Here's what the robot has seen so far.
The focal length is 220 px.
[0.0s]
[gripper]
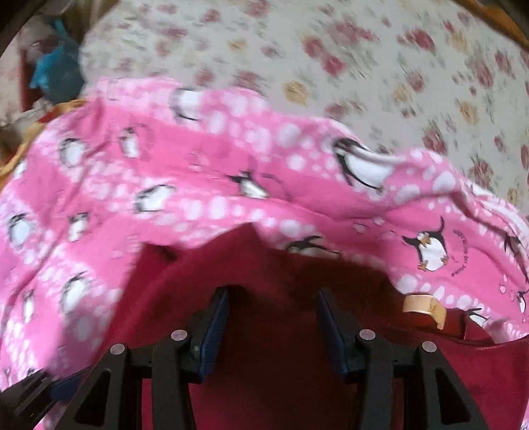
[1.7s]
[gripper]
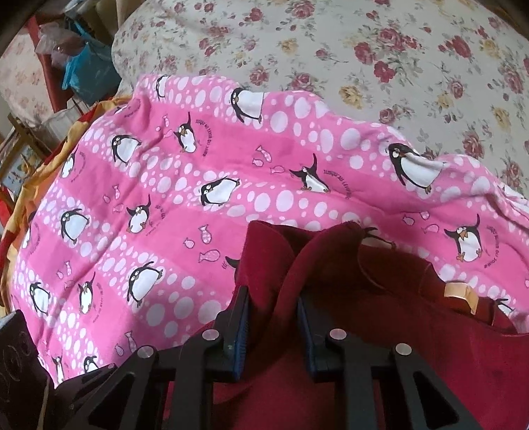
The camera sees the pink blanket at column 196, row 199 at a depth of 0.27 metres.
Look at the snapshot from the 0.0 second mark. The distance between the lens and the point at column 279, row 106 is 0.20 metres.
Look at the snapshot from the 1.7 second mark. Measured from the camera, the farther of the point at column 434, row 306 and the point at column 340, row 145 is the point at column 340, row 145.
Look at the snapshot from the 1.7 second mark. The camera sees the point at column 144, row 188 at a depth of 0.28 metres.
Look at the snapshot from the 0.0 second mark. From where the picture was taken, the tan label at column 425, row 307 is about 0.13 metres away.
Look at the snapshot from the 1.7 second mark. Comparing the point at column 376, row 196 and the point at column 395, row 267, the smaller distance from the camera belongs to the point at column 395, row 267.
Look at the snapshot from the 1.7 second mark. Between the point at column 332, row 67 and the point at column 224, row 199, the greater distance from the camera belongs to the point at column 224, row 199.
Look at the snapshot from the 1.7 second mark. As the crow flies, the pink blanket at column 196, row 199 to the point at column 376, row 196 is 0.21 metres.
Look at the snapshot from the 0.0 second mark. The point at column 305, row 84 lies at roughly 0.18 metres from the camera.
